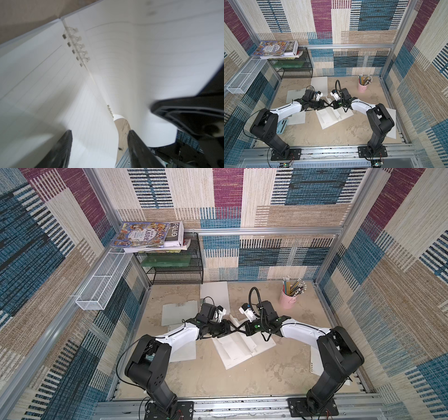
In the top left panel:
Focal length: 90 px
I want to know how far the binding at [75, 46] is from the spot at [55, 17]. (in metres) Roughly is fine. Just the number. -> 0.03
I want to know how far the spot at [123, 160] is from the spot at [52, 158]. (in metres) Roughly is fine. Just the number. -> 0.36
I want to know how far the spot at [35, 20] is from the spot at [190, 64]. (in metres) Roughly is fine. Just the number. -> 0.14
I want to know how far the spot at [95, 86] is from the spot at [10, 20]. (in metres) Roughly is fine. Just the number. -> 0.12
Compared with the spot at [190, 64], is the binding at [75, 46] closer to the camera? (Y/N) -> N
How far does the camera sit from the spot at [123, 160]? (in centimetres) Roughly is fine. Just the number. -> 35
